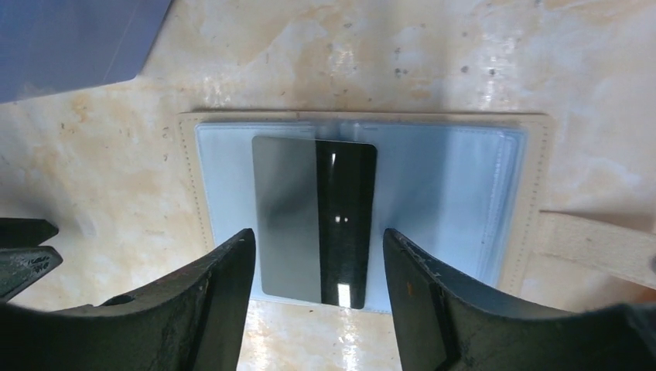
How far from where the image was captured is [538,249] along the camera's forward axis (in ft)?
0.488

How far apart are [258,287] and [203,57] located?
120 mm

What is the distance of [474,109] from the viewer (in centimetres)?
13.2

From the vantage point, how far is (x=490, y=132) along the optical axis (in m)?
0.134

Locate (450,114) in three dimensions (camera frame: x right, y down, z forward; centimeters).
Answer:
(4.9, -3.0, 13.5)

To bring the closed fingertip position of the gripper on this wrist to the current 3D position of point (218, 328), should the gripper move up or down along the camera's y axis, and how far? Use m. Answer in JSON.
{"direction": "down", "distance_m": 0.019}

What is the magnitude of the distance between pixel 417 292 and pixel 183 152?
131 millimetres

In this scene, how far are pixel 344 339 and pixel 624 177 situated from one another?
155 mm

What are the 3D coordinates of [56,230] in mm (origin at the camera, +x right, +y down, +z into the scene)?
(-171, 27, 207)

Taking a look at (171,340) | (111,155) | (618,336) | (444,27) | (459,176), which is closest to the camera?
(618,336)

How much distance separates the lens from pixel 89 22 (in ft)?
0.354

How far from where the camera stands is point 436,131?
0.138 meters

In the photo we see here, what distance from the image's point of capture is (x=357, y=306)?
0.176m

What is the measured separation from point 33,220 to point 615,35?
11.69 inches

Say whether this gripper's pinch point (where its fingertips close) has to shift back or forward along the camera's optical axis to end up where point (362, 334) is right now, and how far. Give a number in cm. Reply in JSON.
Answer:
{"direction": "forward", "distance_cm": 4.1}

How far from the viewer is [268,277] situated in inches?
7.03

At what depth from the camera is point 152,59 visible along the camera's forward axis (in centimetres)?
15.2

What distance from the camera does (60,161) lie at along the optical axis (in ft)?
0.610

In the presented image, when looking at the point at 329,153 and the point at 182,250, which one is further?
the point at 182,250

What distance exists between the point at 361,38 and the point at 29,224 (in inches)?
8.55

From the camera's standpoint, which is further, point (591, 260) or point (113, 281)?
point (113, 281)

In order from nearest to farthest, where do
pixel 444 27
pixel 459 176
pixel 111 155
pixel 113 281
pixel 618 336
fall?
1. pixel 618 336
2. pixel 444 27
3. pixel 459 176
4. pixel 111 155
5. pixel 113 281

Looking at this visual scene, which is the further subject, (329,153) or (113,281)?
(113,281)

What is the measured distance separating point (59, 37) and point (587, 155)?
190 mm

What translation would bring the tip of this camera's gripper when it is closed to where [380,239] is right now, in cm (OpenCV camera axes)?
(2.9, 0.4, 1.3)

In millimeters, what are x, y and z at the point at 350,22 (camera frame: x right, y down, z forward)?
(8, -64, 130)

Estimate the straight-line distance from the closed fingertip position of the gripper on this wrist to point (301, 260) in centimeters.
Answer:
2.8
